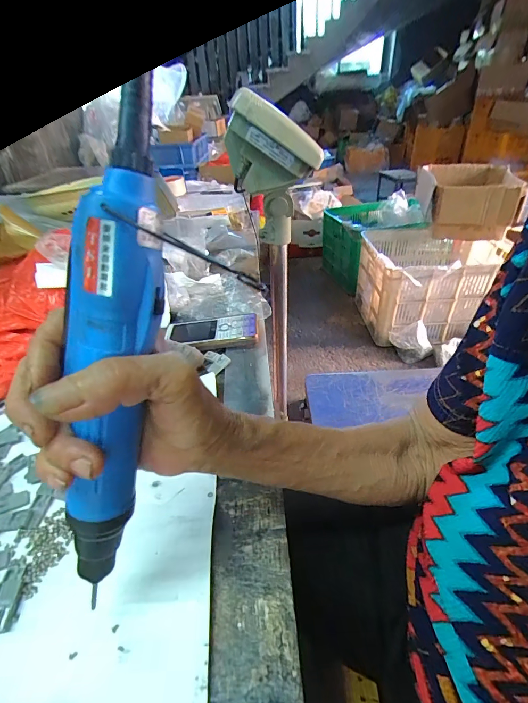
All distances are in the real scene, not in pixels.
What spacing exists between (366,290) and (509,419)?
1556 mm

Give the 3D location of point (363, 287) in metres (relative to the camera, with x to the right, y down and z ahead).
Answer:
(0.479, -0.307, 1.697)

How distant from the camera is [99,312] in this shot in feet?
0.49

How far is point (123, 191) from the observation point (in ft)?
0.47

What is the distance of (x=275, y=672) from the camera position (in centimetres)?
19.8

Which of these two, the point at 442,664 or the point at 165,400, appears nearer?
the point at 165,400

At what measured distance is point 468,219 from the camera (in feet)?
4.68

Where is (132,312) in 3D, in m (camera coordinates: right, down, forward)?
(-0.057, -0.017, 0.152)

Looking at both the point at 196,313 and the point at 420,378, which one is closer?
the point at 196,313

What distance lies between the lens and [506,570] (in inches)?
7.62

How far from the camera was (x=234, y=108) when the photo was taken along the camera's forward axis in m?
0.53

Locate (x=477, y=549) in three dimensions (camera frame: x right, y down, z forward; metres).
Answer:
(0.127, 0.118, 0.209)

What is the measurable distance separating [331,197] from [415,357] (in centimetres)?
152.3

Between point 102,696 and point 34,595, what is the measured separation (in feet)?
0.27

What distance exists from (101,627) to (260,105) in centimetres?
63.6

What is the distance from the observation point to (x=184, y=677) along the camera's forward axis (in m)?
0.20

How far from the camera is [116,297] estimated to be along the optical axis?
5.81 inches

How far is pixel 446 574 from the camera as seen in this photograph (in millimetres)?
222

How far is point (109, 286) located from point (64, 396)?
0.05 metres

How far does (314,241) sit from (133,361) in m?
2.55

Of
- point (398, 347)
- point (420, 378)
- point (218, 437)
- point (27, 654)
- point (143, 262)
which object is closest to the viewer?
point (143, 262)

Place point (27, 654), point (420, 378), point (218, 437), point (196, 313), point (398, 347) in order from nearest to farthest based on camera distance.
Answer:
point (218, 437) < point (27, 654) < point (196, 313) < point (420, 378) < point (398, 347)

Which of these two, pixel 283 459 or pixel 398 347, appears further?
pixel 398 347
